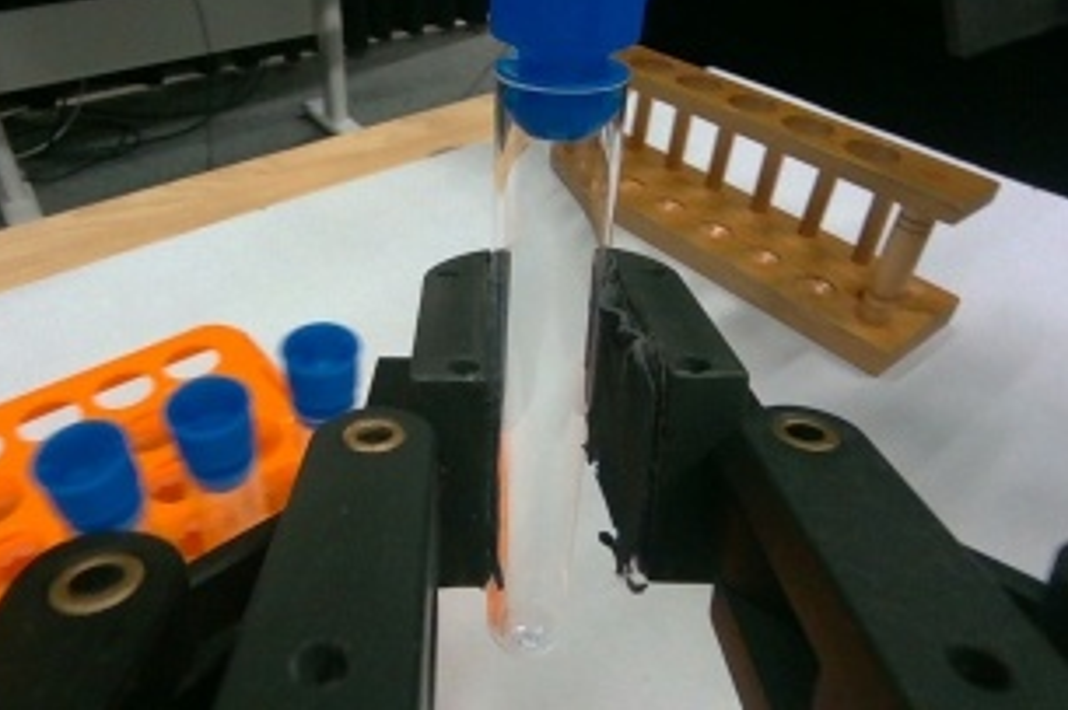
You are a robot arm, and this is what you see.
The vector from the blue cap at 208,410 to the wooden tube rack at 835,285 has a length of 311 mm.
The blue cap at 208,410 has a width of 13 mm.
